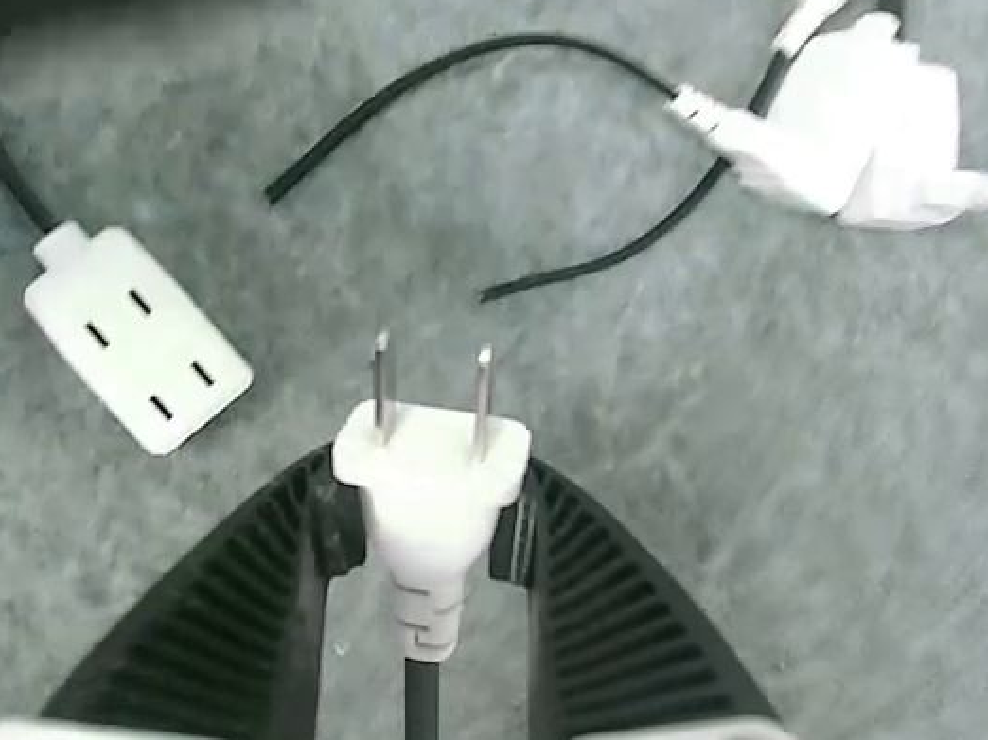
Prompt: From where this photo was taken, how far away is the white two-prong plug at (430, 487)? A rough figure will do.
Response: 12 cm or so.

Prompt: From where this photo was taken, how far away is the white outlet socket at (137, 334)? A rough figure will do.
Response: 21 cm or so.

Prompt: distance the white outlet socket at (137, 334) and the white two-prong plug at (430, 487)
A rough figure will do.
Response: Looks like 12 cm.

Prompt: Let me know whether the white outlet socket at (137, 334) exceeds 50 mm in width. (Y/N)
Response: N

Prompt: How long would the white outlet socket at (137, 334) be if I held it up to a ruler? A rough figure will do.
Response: I'd say 6 cm.

